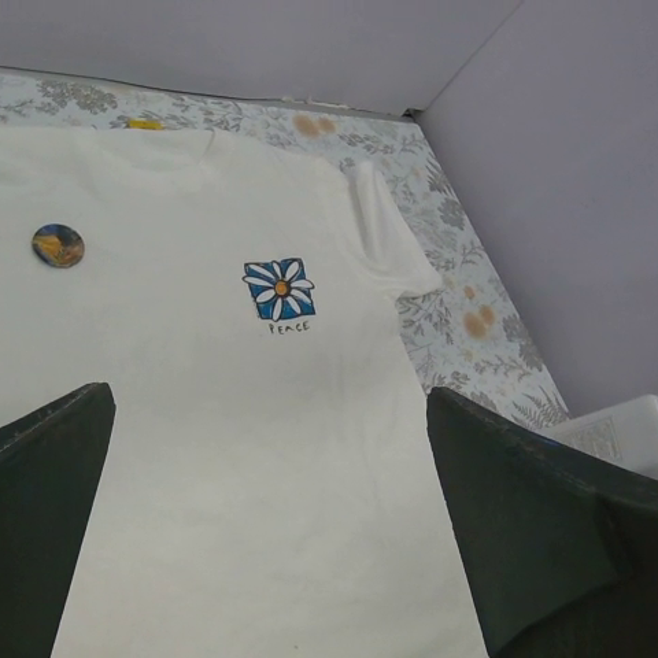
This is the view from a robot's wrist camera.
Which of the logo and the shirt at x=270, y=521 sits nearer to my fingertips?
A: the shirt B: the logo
A
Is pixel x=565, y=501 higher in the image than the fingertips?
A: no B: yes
A
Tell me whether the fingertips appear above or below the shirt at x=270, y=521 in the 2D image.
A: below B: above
B
